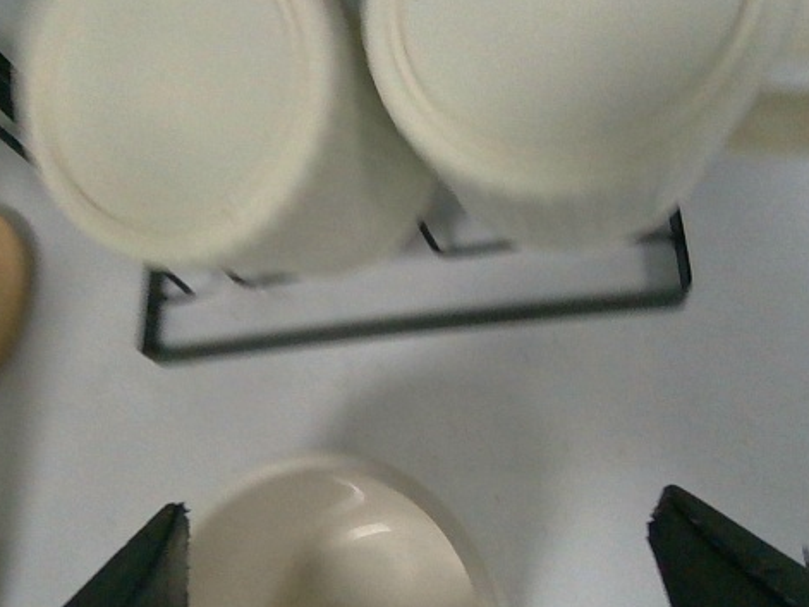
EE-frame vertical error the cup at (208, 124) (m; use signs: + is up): +0.042
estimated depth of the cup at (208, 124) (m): 0.134
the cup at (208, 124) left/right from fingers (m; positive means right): -0.033
